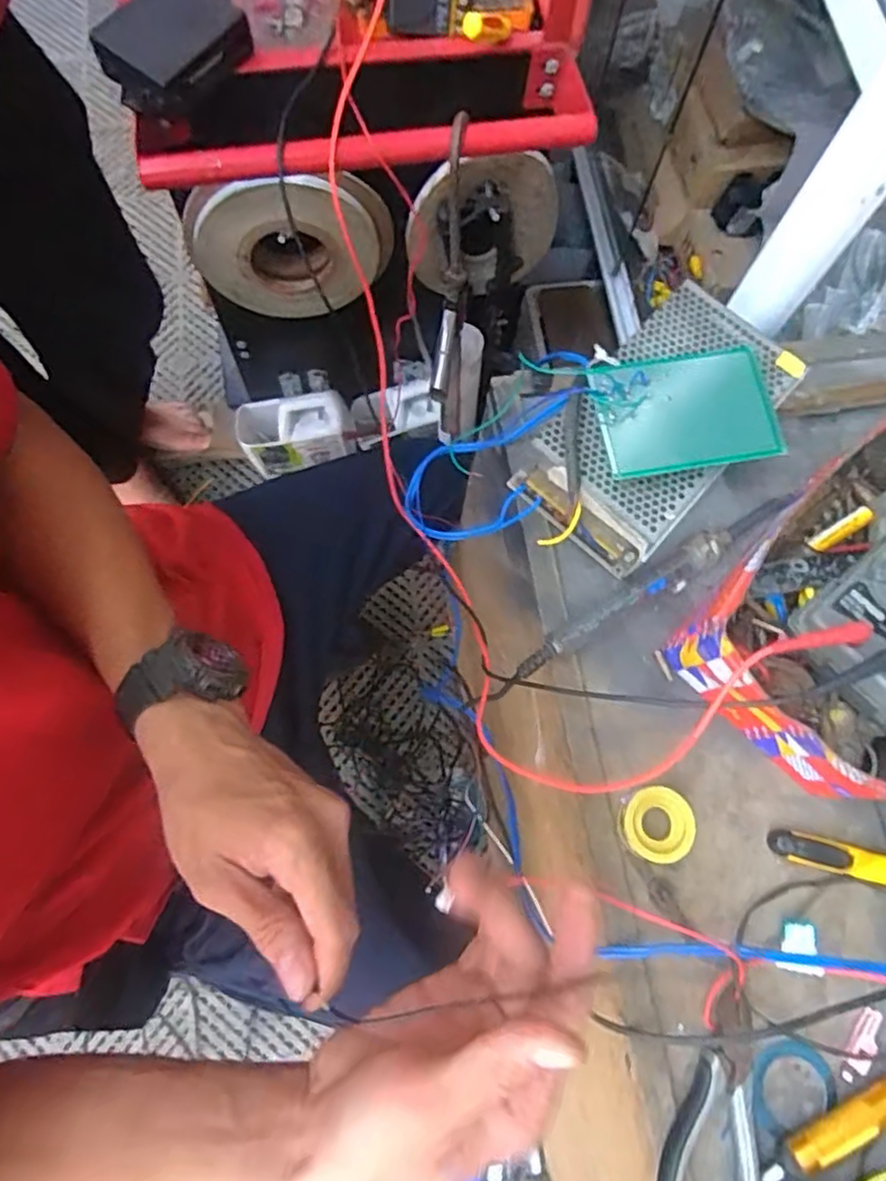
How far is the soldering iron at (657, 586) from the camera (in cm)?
47.7
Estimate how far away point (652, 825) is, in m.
0.428
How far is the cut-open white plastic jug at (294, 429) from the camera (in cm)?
91.8
